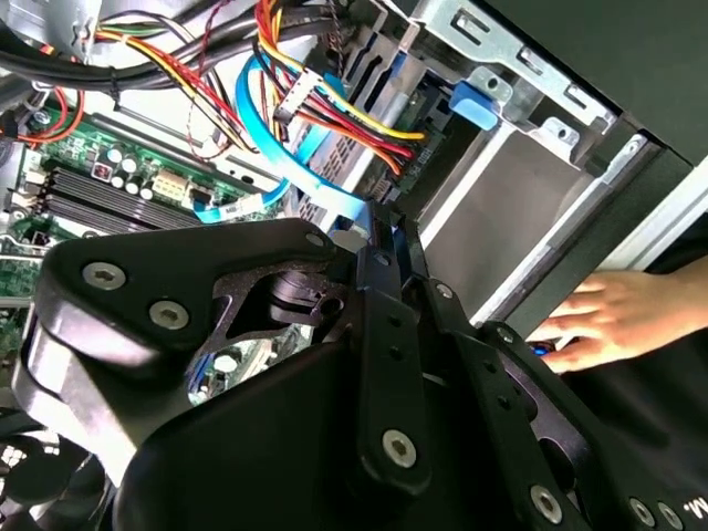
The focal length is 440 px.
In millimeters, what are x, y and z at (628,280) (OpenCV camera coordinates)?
(265, 16, 416)

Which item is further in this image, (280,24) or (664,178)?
(280,24)

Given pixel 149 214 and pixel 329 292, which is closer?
pixel 329 292

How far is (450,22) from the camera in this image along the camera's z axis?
12.4 cm

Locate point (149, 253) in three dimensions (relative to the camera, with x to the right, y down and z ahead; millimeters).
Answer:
(-38, -2, 81)

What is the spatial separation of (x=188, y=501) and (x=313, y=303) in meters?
0.064

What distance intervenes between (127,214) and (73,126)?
0.213ft

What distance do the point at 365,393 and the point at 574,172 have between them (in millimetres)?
161

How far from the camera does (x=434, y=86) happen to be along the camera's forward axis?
0.155 m

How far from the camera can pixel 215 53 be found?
0.212 m

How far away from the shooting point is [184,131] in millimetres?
283

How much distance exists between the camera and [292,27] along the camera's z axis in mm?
201

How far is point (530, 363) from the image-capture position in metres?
0.113

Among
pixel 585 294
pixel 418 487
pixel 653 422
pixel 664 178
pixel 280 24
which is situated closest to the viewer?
pixel 418 487

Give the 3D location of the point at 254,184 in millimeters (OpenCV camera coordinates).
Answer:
(-69, -56, 311)

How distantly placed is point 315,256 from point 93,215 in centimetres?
24.8

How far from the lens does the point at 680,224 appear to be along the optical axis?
40.7 cm

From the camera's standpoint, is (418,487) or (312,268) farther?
(312,268)

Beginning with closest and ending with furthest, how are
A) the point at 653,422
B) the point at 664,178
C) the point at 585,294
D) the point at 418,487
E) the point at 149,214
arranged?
the point at 418,487 → the point at 664,178 → the point at 149,214 → the point at 585,294 → the point at 653,422

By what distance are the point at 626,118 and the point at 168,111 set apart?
0.250m

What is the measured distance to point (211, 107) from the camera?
0.700ft

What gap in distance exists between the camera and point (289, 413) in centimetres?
7.1

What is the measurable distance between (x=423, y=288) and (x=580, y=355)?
35.0 centimetres
